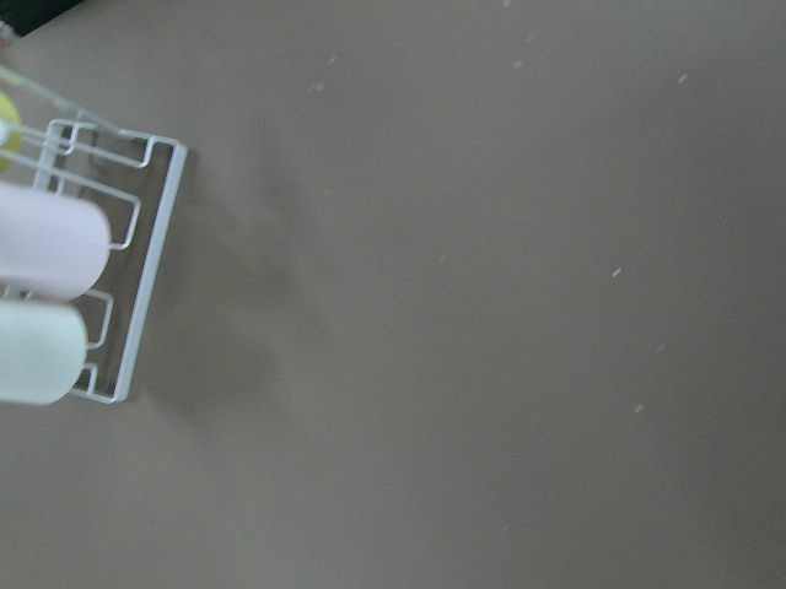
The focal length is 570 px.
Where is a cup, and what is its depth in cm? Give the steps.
Position in the image: (42, 334)
Endpoints: (43, 302), (43, 404)
Apparent span = 404 - 302 = 102 px
Physical span ~ 7.0 cm
Depth = focal length * physical span / apparent span = 570 * 7.0 / 102 = 39.1 cm
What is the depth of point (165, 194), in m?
0.480
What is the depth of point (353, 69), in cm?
46.2
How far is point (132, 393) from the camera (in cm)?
47.6
